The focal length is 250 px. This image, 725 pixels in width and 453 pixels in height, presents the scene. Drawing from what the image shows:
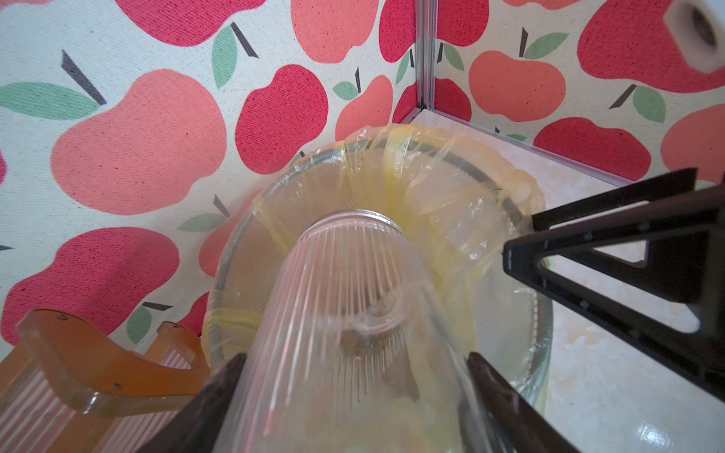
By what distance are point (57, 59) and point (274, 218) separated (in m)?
0.243

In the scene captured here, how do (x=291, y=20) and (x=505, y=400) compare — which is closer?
(x=505, y=400)

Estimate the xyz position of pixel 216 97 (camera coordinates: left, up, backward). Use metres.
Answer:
(0.189, 0.156, -0.339)

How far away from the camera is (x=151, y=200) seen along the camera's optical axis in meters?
0.334

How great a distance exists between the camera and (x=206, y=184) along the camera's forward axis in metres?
0.378

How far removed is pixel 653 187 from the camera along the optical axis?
0.404ft

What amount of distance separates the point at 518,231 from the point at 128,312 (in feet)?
1.636

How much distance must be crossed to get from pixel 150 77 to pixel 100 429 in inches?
12.24

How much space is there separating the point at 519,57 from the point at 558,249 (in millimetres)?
514

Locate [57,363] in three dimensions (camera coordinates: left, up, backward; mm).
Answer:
(171, -76, -144)

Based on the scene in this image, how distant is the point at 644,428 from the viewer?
0.973 feet

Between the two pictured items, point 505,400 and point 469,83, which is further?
point 469,83

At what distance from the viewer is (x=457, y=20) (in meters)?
0.508

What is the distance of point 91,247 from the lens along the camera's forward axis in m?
0.308

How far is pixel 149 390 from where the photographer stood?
16.3 centimetres

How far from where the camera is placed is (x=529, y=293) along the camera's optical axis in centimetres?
15.0

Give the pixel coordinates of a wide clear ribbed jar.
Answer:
[346,314]

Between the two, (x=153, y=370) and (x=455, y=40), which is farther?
(x=455, y=40)
